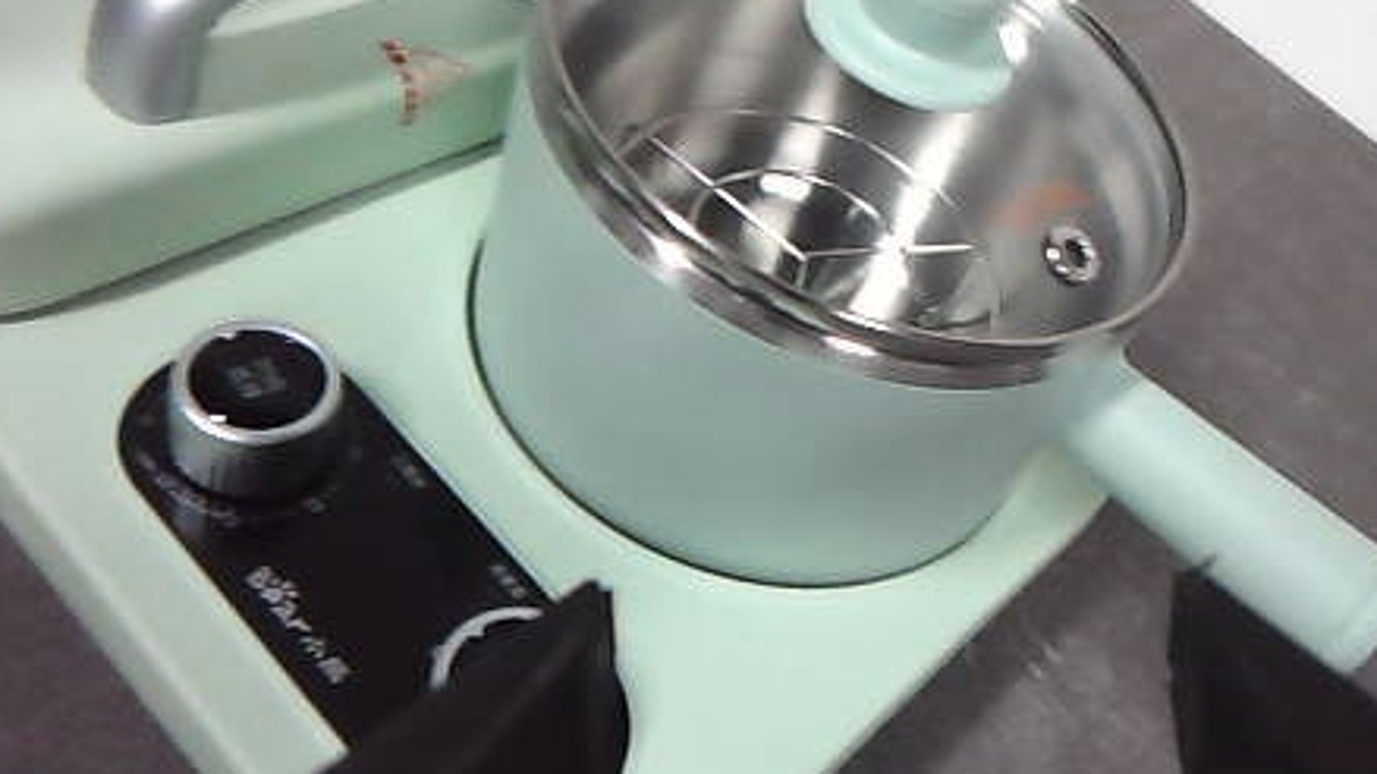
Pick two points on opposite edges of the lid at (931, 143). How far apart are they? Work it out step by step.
Physical size ≈ 15.6 cm
Edge pixels: (533, 68), (1184, 191)
Size in pixels = √((1184 - 533)² + (191 - 68)²) = 663 px
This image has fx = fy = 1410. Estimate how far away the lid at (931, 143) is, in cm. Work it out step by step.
Depth = focal length × physical size / size in pixels = 1410 × 15.6 / 663 = 33.2 cm
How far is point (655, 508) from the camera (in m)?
0.32
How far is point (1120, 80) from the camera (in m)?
0.36
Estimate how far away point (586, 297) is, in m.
0.29
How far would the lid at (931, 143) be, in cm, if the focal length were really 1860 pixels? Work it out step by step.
Depth = focal length × physical size / size in pixels = 1860 × 15.6 / 663 = 43.8 cm
